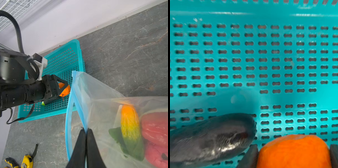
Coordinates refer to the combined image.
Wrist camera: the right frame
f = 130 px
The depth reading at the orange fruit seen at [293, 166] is 0.072 m.
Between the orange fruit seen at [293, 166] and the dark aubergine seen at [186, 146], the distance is 0.111 m.
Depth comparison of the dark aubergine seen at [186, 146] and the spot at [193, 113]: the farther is the spot at [193, 113].
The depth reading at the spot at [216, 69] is 0.165 m.
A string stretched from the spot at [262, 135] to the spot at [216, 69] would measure 0.091 m.
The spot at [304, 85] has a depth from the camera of 0.146 m.
